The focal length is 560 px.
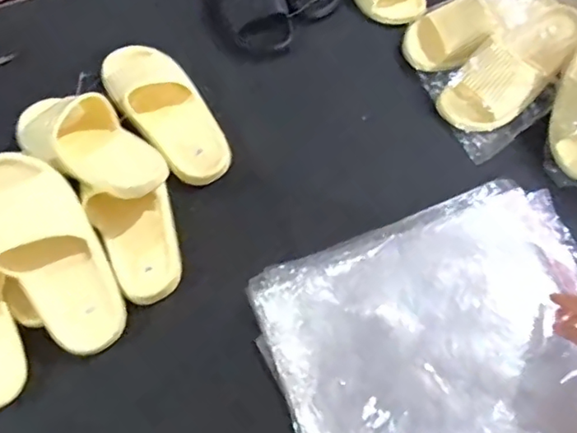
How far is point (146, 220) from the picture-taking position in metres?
0.76

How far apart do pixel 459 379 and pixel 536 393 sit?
0.09 metres

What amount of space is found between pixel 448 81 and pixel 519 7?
0.15 m

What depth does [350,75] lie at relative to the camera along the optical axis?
2.775 feet

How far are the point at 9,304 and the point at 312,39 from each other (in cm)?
56.0

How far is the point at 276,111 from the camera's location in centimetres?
87.7

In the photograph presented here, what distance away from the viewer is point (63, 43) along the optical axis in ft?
3.09

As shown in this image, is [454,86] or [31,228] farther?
[454,86]

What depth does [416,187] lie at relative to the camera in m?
0.84

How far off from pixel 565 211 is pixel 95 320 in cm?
65.9

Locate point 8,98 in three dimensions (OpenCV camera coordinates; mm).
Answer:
(-463, -199, 947)

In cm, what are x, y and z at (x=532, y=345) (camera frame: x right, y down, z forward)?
(30.0, 15.6, 67.5)

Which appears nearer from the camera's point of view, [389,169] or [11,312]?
[11,312]

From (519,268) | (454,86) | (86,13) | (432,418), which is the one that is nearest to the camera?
(432,418)

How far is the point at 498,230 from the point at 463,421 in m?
0.24

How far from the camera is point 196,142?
0.80 m

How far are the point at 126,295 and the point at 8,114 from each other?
439 mm

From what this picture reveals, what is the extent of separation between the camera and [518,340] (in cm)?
67.9

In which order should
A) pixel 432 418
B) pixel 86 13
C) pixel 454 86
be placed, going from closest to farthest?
pixel 432 418 → pixel 454 86 → pixel 86 13

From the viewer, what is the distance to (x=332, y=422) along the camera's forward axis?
65.2 cm

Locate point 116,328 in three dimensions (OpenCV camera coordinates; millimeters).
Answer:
(-212, 137, 716)

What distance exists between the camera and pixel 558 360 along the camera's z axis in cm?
66.5
